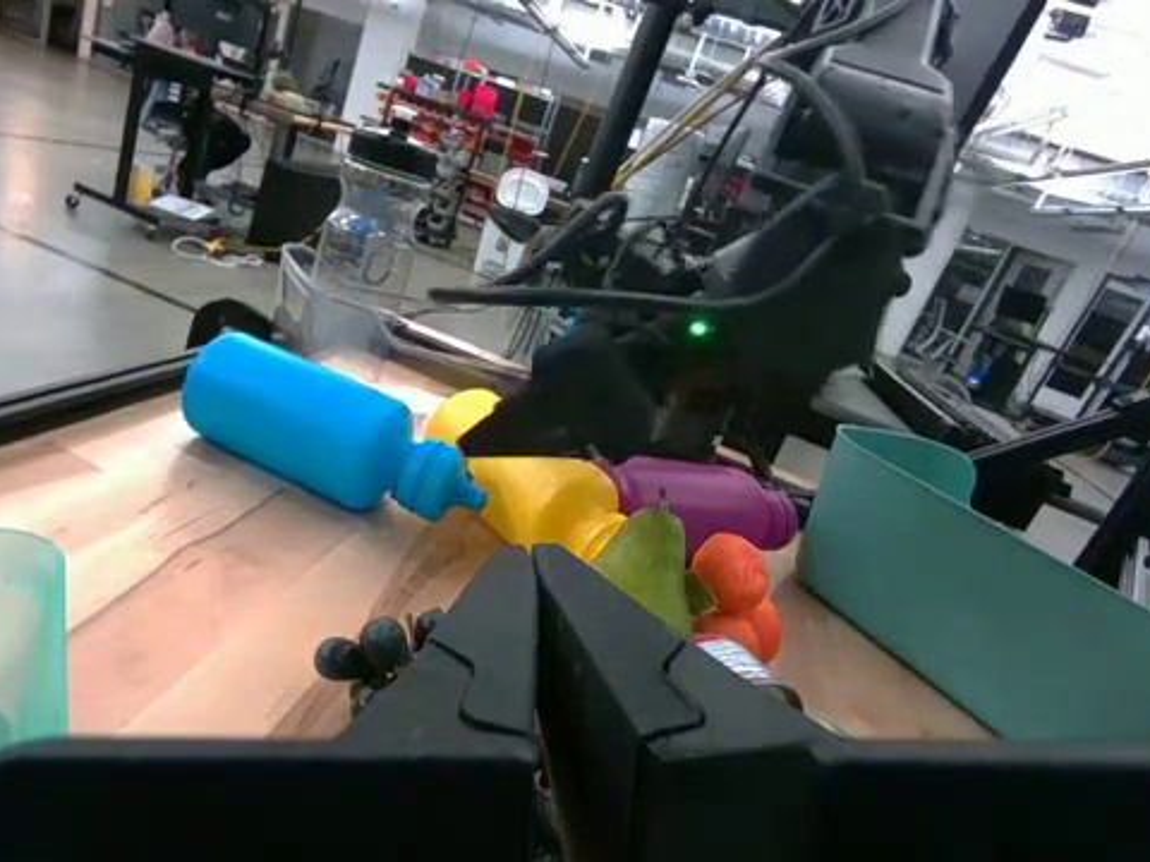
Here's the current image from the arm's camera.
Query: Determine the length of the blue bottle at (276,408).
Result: I'd guess 200 mm.
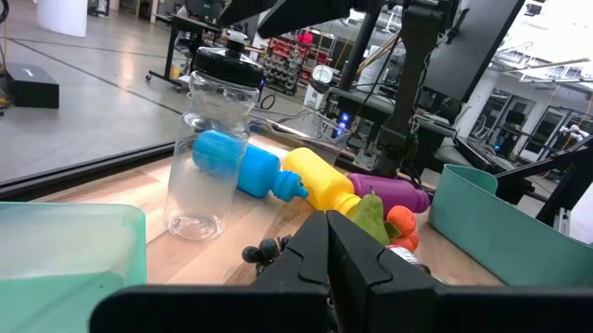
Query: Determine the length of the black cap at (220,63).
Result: I'd guess 65 mm.
